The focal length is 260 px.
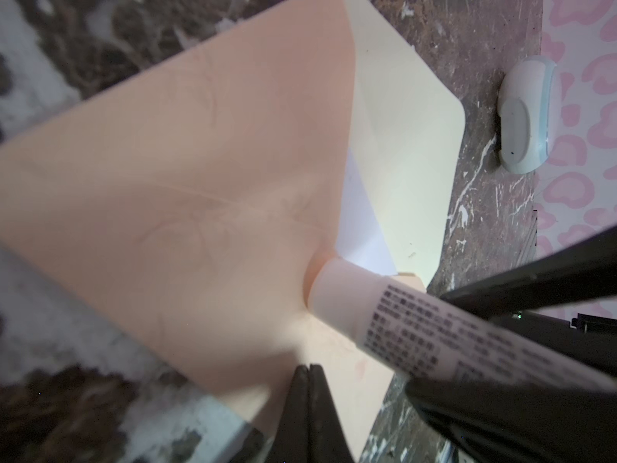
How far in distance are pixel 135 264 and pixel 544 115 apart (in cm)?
33.0

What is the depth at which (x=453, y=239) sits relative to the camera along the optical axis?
0.20m

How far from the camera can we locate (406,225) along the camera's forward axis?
145 millimetres

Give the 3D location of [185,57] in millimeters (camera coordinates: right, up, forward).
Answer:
(-30, 39, 62)

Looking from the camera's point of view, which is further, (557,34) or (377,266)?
(557,34)

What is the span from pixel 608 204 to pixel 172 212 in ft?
2.42

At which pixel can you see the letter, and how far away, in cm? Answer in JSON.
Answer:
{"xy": [359, 224], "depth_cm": 11.3}

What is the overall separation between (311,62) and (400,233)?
0.09 m

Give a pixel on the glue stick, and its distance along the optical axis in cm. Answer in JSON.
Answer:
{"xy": [408, 317], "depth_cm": 7.4}

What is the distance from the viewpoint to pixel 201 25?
0.212 feet

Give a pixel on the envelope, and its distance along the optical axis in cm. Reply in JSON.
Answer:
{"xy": [186, 201], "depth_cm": 6.4}

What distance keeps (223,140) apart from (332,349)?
8.5 centimetres

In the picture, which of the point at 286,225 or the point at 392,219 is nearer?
the point at 286,225

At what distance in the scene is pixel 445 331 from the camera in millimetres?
69

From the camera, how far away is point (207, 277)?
69mm

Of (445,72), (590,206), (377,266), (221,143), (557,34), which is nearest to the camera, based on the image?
(221,143)

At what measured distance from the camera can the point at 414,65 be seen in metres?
0.14

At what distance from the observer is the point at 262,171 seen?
0.254ft

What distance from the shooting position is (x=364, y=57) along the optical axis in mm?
108

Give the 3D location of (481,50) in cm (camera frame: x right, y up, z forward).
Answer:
(14.2, 14.0, 21.4)
